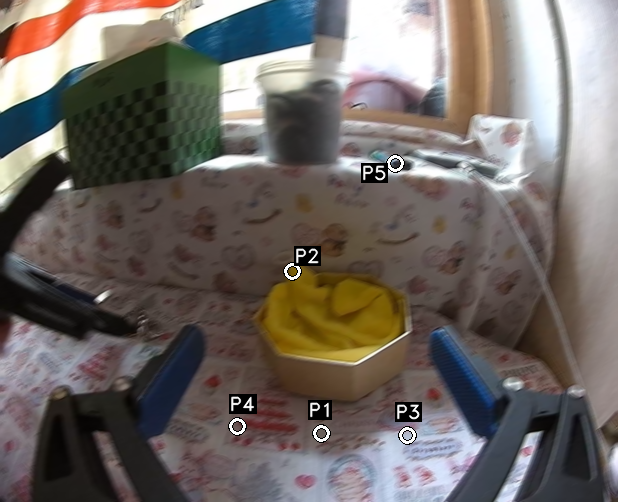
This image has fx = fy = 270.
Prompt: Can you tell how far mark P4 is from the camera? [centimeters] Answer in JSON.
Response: {"estimate_cm": 14.7}

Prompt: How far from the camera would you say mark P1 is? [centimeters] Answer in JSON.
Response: {"estimate_cm": 14.4}

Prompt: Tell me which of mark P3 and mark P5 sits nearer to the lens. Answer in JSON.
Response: {"estimate": "mark P3"}

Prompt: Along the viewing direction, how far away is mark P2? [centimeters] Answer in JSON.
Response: {"estimate_cm": 23.5}

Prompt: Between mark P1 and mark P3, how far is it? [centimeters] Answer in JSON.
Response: {"estimate_cm": 5.8}

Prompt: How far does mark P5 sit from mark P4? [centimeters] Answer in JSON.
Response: {"estimate_cm": 25.6}

